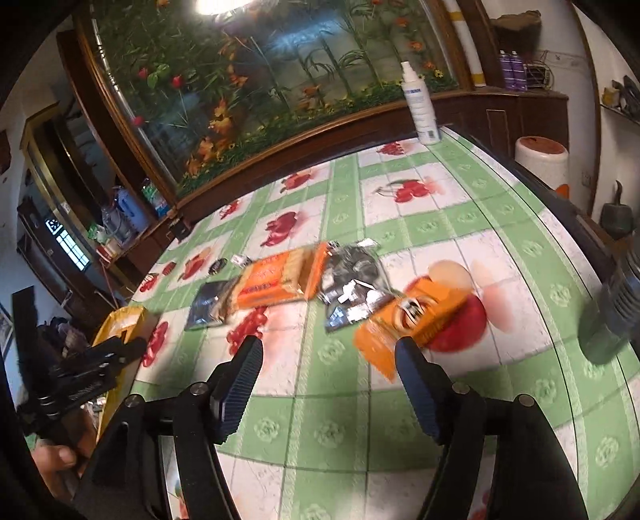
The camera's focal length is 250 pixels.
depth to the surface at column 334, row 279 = 8.4 inches
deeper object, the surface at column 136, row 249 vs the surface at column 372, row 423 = the surface at column 136, row 249
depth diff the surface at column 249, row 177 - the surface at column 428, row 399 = 44.0 inches
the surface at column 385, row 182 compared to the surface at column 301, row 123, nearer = the surface at column 385, row 182
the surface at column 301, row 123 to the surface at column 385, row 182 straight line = 37.3 inches
